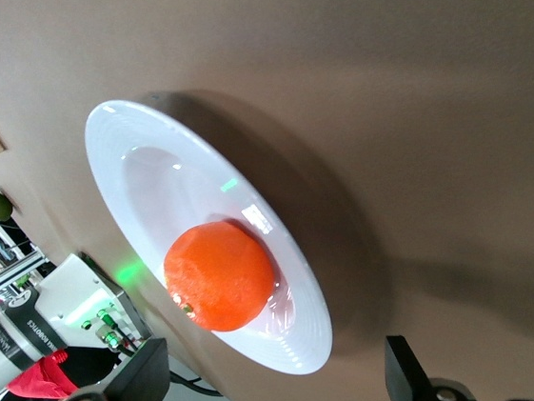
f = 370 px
From the camera, how far is the pale plate at (165, 183)?
The camera is 0.262 metres from the pale plate at (165, 183).
Tell me the width of the orange at (218, 269) in the real world.
Looks like 0.070 metres.
What's the camera's distance to the orange at (218, 269)?
Close to 0.219 metres.
